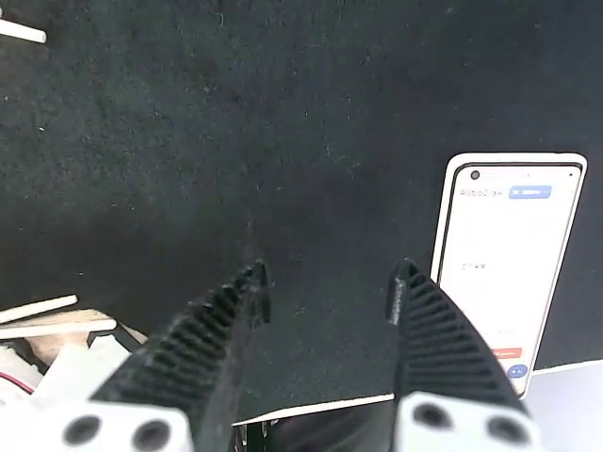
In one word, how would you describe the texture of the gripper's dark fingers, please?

Ridged

Find the distance between point [443, 78] and the camera.

8.7in

For my depth test, please say which of point [148, 276] and point [27, 24] is the farther object.

Point [148, 276]

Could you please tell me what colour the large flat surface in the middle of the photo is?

Black

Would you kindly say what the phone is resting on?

The dark mat

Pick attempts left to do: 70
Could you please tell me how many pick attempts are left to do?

70 pick attempts

What's farther from the viewpoint: point [581, 25] or the phone located at [509, 263]?

The phone located at [509, 263]

